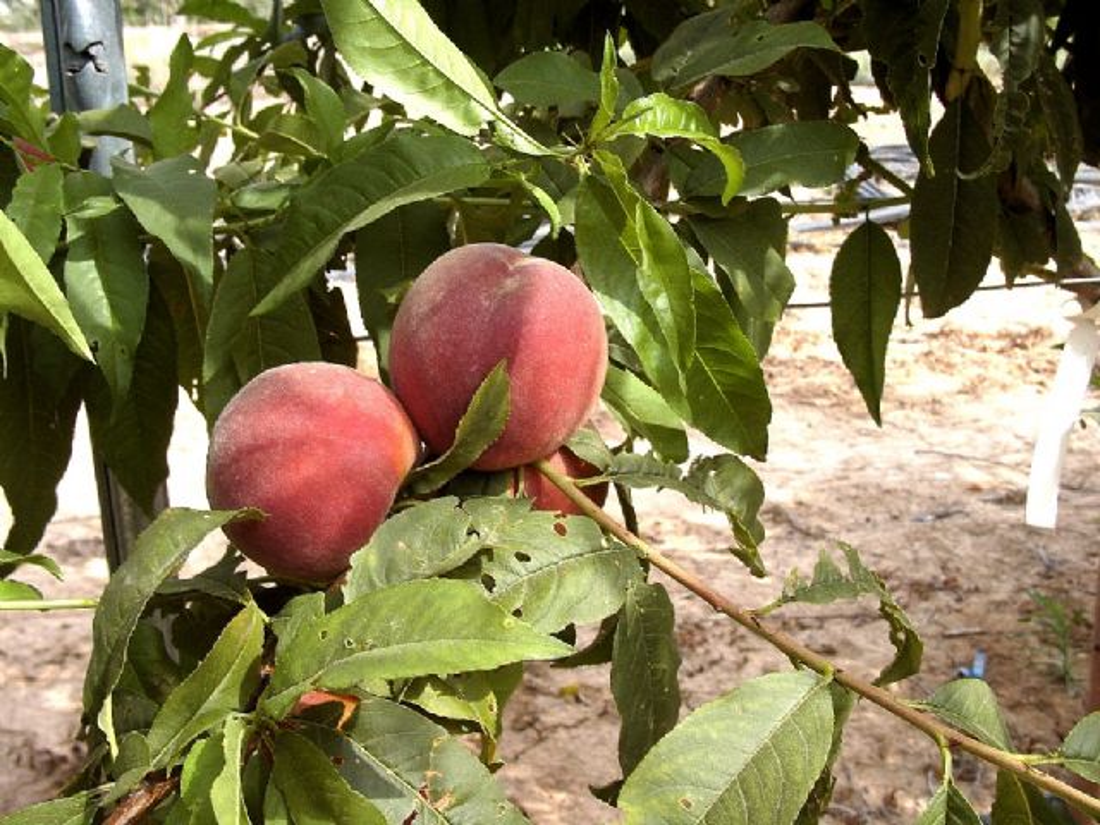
**Question:** Width across the ripe peach at (494,332), please.
1. 1.9 in
2. 2.9 in
**Answer:** 2

**Question:** How long is the fruit cluster at (378,430) in actual size?
1. 5.8 in
2. 11.8 in
**Answer:** 1

**Question:** What's the camera depth reading for the green leaf at (403,641)?
1. 20.9 in
2. 43.7 in
**Answer:** 1

**Question:** What's the depth of the ripe peach at (494,332) in this frame?
1. 15.9 in
2. 25.4 in
3. 40.6 in
**Answer:** 2

